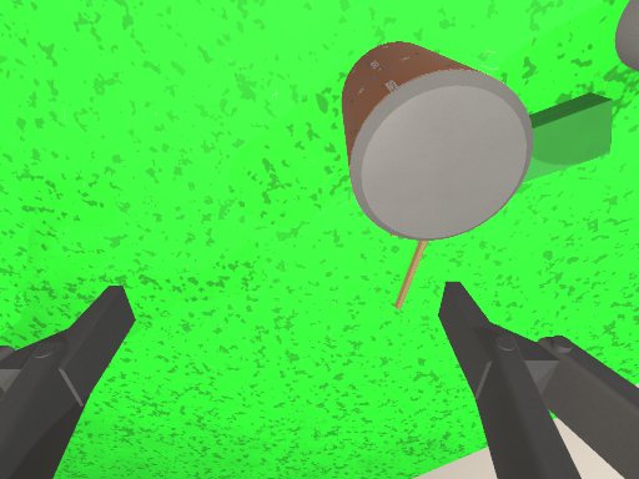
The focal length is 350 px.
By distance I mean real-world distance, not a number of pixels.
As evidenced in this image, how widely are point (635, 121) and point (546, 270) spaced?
0.417 ft

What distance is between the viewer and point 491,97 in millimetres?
112

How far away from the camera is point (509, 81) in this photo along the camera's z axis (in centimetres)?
22.1

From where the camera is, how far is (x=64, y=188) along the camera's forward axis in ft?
0.887

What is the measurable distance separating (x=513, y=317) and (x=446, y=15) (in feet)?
0.881

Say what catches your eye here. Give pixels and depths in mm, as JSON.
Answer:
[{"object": "block", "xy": [570, 135], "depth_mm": 217}, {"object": "can", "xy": [431, 141], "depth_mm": 121}, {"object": "hex key", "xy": [409, 273], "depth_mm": 300}]

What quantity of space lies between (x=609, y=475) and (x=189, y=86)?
0.703m

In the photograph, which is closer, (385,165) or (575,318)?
(385,165)

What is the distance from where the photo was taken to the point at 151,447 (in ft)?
1.614

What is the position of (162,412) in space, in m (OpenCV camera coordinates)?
(-0.198, 0.219, 0.442)

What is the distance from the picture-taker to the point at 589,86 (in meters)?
0.221

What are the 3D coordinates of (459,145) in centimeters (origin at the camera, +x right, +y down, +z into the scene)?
(4.9, -3.3, 12.1)

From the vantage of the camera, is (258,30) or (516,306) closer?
(258,30)

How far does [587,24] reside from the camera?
0.203m

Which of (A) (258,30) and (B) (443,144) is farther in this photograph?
(A) (258,30)

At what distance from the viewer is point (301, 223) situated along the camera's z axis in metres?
0.283

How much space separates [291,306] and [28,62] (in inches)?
10.31

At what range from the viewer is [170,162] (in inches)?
10.10
